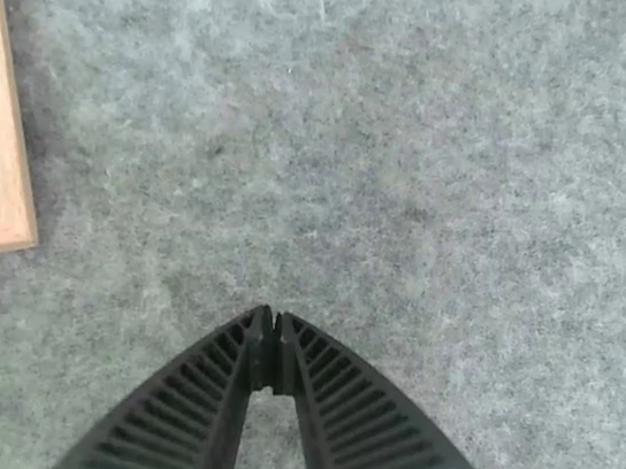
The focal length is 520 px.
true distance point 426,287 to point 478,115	6.2 centimetres.
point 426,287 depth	16.0 centimetres.
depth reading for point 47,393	12.9 centimetres.
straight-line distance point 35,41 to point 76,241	5.6 centimetres.
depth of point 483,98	17.7 centimetres.
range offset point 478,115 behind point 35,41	3.3 centimetres.
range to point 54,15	14.5 centimetres.
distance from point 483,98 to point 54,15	13.4 centimetres.
